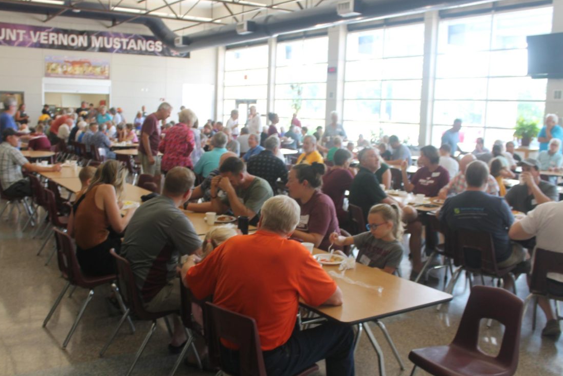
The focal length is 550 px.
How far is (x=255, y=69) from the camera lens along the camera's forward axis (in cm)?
2016

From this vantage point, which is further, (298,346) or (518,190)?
(518,190)

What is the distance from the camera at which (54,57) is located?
18964 mm

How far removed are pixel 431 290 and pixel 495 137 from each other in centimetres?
1054

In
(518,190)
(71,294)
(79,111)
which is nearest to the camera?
(71,294)

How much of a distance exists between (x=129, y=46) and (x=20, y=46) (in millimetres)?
3704

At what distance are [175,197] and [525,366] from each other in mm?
2582

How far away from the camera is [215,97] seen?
22348 millimetres

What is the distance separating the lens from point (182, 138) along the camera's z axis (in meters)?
7.51

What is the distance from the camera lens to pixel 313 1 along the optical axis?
16.2 metres

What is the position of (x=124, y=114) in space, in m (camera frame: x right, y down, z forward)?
(-5.86, -2.75, 20.43)

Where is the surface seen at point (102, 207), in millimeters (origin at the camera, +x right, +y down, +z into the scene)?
(-1334, 148, 4077)

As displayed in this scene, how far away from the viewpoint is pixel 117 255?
3.25 metres

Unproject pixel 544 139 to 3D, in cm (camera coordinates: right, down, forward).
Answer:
(473, -86, 998)

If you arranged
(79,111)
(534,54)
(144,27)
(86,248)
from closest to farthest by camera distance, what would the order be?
(86,248) < (534,54) < (79,111) < (144,27)

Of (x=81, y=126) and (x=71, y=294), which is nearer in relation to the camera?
(x=71, y=294)

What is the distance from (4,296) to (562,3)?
1083 cm

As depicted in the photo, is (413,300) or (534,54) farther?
(534,54)

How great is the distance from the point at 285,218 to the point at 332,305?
19.6 inches

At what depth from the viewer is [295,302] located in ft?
8.22

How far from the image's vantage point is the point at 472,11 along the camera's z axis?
12504 mm

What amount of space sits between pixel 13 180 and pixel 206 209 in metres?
3.71

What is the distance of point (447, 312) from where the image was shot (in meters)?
4.67
